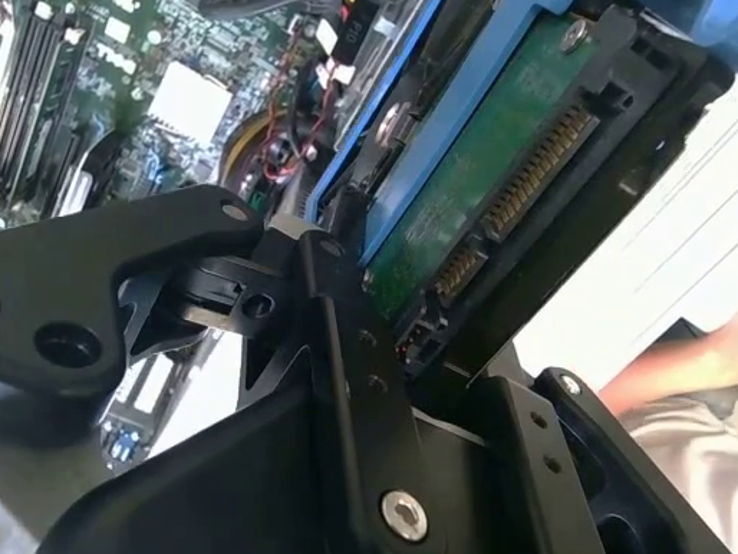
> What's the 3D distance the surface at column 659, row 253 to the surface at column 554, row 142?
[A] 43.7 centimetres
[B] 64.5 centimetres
A
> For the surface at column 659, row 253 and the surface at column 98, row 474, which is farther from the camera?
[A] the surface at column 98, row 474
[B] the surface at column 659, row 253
B
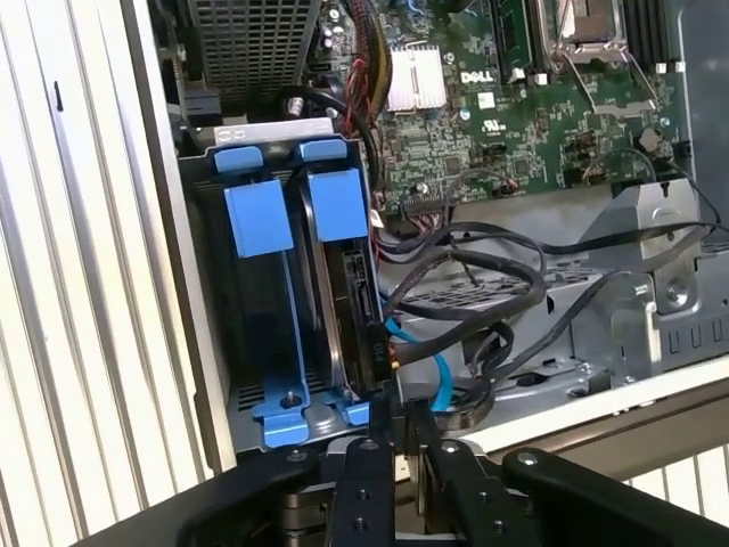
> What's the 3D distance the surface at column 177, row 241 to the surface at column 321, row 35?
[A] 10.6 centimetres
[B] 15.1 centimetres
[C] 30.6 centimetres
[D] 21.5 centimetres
D
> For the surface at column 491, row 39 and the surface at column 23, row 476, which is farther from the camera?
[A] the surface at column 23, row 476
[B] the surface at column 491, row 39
B
